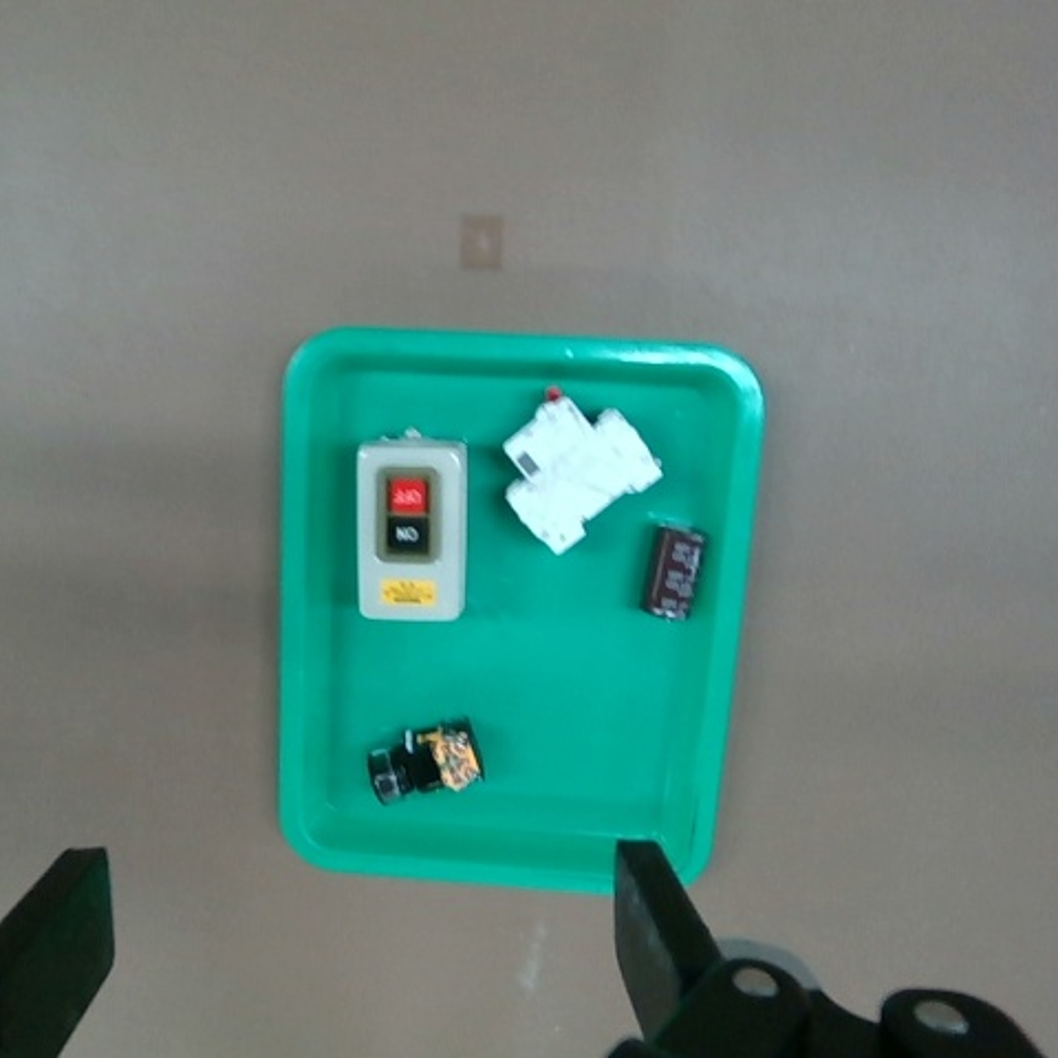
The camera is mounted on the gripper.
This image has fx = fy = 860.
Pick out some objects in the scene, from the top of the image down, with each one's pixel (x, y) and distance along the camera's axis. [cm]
- white circuit breaker: [571, 468], 45.7 cm
- white circuit breaker: [411, 488], 45.0 cm
- green plastic tray: [598, 721], 51.8 cm

